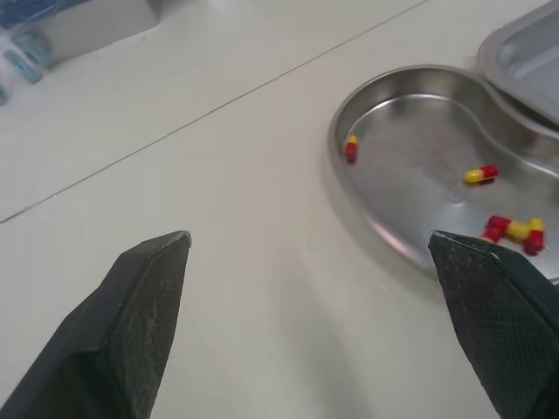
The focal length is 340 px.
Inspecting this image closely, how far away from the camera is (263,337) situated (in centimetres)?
18.0

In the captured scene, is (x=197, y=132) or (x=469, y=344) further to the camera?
(x=197, y=132)

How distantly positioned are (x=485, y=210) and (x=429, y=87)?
0.103 meters

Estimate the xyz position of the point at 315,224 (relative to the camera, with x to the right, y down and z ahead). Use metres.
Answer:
(0.022, 0.009, 0.215)

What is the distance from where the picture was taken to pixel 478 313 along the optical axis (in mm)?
78

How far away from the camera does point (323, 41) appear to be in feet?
1.114

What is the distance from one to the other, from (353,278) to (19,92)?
19.80 inches

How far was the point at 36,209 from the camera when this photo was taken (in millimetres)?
300

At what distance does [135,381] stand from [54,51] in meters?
0.527

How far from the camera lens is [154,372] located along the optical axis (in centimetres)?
7.2

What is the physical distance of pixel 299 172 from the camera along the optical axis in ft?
0.805

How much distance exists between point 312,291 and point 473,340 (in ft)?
0.378

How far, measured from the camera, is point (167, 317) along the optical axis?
0.265 feet

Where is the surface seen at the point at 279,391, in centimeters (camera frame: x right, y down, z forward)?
(-0.1, 8.8, 16.5)

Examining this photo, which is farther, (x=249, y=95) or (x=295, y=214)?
(x=249, y=95)

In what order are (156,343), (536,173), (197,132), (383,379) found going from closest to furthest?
(156,343), (383,379), (536,173), (197,132)

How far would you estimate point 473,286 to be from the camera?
7.9 centimetres

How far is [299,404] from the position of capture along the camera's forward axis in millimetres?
161

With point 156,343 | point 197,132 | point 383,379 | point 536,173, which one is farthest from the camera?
point 197,132

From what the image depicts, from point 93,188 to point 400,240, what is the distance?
0.255 m

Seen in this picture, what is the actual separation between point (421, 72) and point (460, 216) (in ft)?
0.360

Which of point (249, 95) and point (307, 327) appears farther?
point (249, 95)

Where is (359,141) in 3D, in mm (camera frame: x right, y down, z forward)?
(56, -49, 246)
